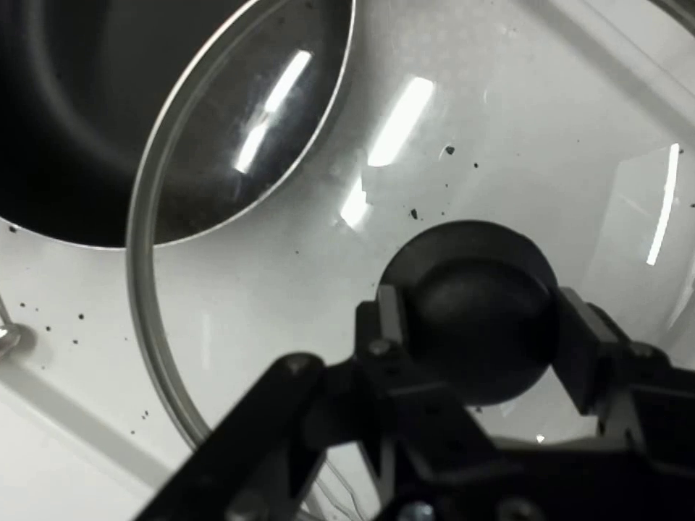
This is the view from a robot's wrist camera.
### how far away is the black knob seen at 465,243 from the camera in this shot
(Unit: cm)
16.6

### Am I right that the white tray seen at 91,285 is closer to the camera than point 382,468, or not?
no

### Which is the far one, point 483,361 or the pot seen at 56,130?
pot seen at 56,130

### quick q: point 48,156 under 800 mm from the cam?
yes

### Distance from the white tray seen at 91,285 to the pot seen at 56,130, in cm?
11.2

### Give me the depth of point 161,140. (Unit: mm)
209

